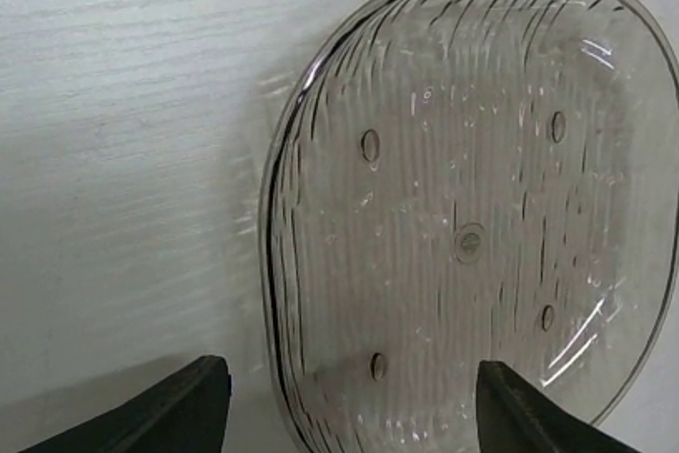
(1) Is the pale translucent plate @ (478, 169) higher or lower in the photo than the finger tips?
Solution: higher
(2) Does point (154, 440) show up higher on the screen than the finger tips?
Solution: no
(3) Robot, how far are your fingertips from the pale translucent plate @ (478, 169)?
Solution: 78 mm
